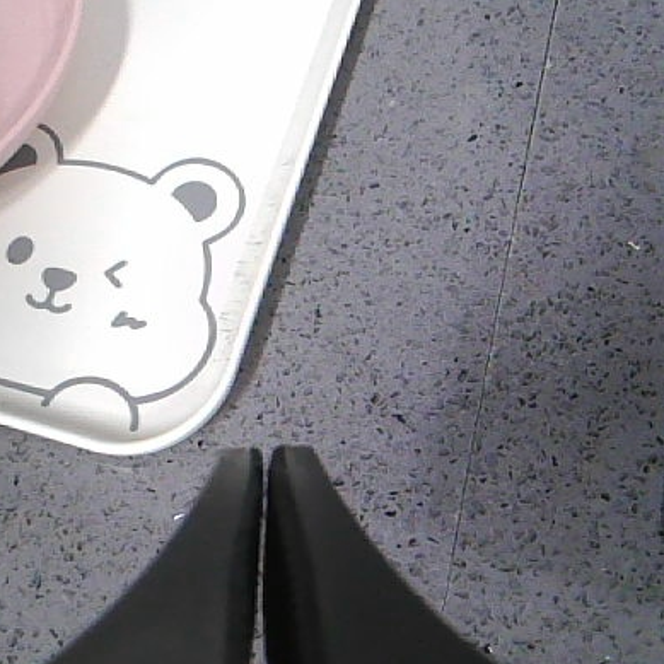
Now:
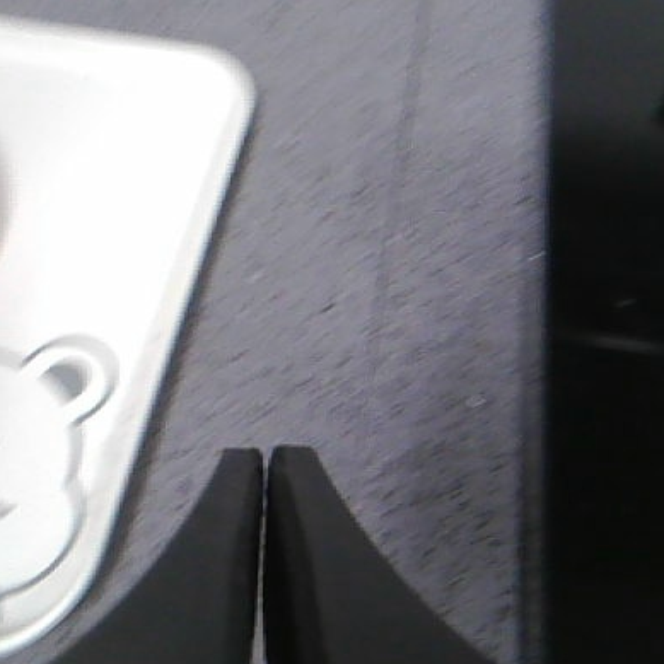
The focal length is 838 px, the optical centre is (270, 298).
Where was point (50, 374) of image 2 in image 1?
[183, 190]
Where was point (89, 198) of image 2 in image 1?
[218, 9]
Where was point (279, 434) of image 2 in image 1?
[415, 267]
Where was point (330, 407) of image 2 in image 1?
[472, 241]
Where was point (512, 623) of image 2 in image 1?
[659, 474]
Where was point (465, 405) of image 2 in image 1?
[623, 249]
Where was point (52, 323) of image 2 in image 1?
[181, 140]
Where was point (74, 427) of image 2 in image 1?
[207, 246]
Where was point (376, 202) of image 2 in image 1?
[532, 22]
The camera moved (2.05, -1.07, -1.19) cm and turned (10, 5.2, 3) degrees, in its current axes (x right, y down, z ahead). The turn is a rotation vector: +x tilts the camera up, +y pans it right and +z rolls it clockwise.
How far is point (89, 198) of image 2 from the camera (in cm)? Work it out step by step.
Same point in image 1: (218, 9)
Lens distortion: small
With the camera's turn undone = (218, 9) rotated by (-10, -5.2, -3) degrees = (134, 168)
Shift in x = 134 - 89 = 45 px
Pixels from centre = 134 - 270 = -136 px
Depth = (focal length · move right - pixels from centre · move ahead) / shift = (838 · 2.05 - (-136) · (-1.19)) / 45 = (1717.9 - 161.84) / 45 = 1556.06 / 45 = 34.6 cm
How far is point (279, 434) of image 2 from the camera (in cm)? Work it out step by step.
Same point in image 1: (415, 267)
Lens distortion: small
With the camera's turn undone = (415, 267) rotated by (-10, -5.2, -3) degrees = (340, 408)
Shift in x = 340 - 279 = 61 px
Pixels from centre = 340 - 270 = 70 px
Depth = (focal length · move right - pixels from centre · move ahead) / shift = (838 · 2.05 - 70 · (-1.19)) / 61 = (1717.9 - (-83.3)) / 61 = 1801.2 / 61 = 29.5 cm
